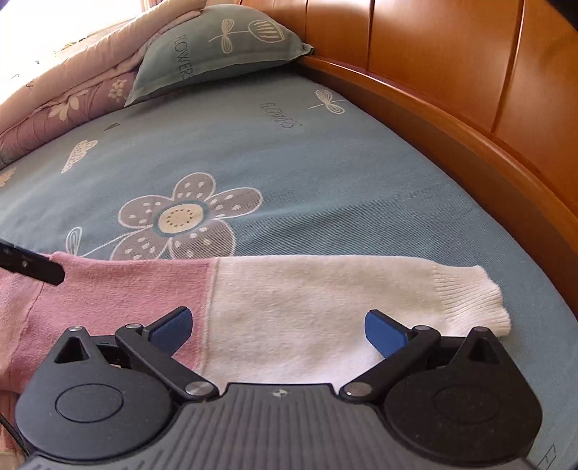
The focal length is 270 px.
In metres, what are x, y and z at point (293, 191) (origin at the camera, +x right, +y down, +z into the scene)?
(0.012, -0.055, 0.254)

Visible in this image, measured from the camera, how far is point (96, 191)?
0.29 m

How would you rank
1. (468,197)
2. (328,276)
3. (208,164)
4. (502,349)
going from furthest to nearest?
(208,164)
(468,197)
(328,276)
(502,349)

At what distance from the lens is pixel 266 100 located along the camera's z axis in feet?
1.46

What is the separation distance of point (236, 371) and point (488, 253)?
0.745ft

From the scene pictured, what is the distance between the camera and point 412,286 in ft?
0.55

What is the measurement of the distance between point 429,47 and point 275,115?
0.26 metres

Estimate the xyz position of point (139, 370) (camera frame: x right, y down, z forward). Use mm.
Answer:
(-43, 37, 68)

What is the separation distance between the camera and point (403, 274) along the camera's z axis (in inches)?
6.89

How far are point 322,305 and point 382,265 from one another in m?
0.05

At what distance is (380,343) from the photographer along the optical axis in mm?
112

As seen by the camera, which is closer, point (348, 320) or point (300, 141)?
point (348, 320)

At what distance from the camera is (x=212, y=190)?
27.1 centimetres

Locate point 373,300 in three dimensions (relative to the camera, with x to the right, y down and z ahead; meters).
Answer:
(0.059, 0.033, 0.165)

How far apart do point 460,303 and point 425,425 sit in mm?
143

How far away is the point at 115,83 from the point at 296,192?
65.9 cm

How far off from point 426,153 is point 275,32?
46.5cm

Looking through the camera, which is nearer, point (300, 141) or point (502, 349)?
point (502, 349)

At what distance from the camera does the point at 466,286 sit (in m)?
0.16

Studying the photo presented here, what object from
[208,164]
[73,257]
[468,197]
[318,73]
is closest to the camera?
[73,257]

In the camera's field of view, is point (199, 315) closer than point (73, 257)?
Yes

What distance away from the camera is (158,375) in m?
0.06

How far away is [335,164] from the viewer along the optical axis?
28.3cm
